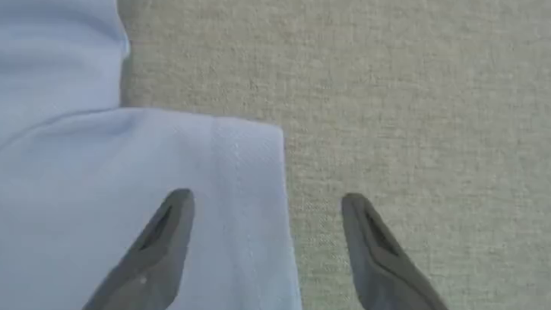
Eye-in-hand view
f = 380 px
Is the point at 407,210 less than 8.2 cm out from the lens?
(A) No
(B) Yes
A
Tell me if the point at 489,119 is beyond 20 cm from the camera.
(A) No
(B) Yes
A
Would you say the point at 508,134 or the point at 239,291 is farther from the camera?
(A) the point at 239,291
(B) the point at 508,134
B
